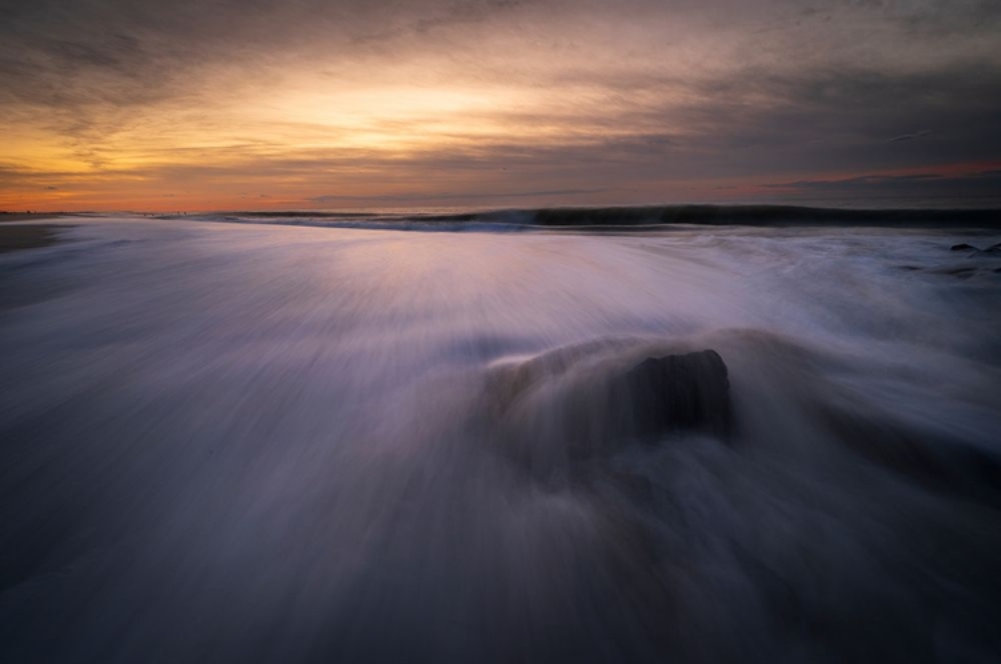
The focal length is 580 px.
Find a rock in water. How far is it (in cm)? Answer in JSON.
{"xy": [677, 394], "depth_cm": 267.0}
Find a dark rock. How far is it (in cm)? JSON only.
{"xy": [605, 402], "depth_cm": 263.0}
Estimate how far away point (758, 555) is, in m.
2.02
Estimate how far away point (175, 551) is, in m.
1.91
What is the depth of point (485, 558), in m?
1.95
